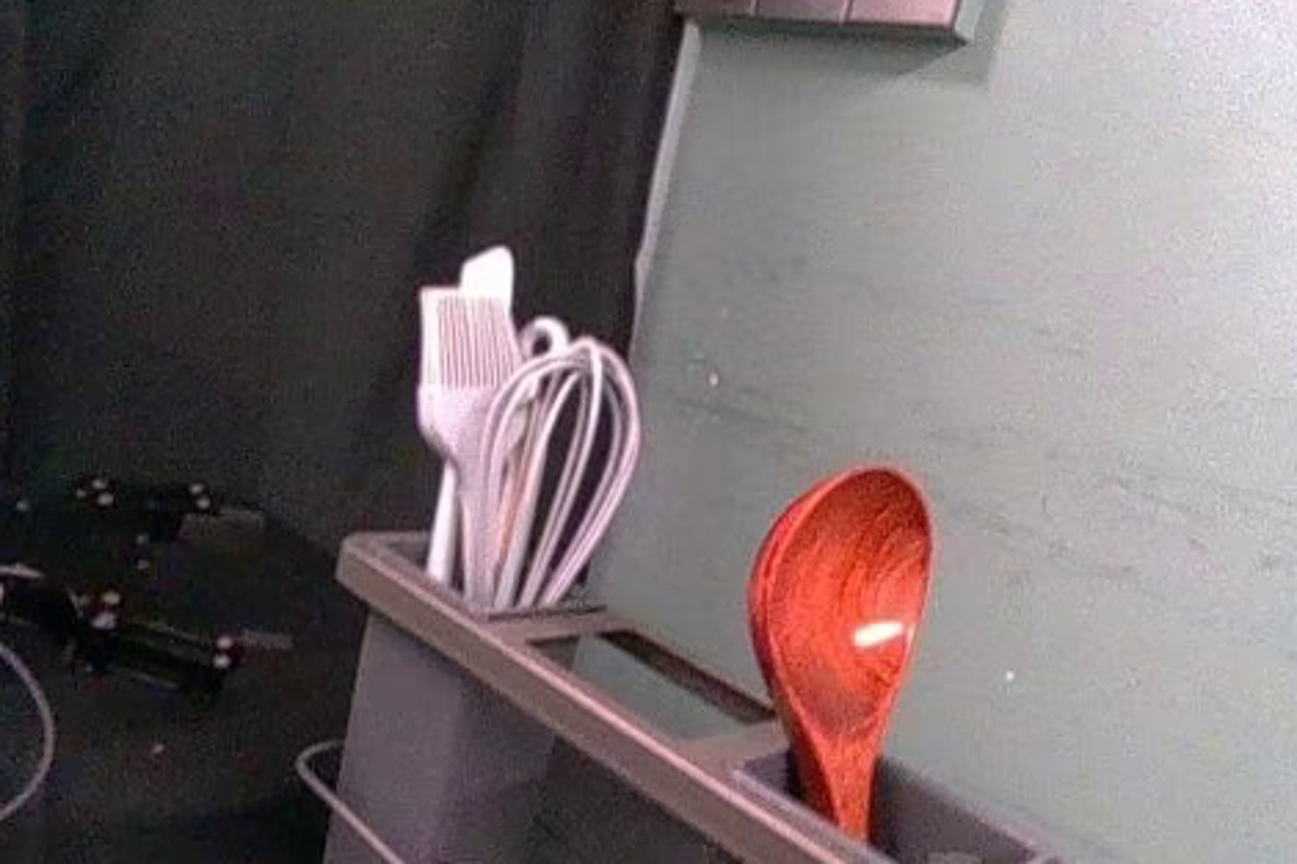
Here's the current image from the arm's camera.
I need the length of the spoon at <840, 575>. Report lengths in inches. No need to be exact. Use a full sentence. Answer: Tip to tip, the spoon at <840, 575> measures about 3 in.
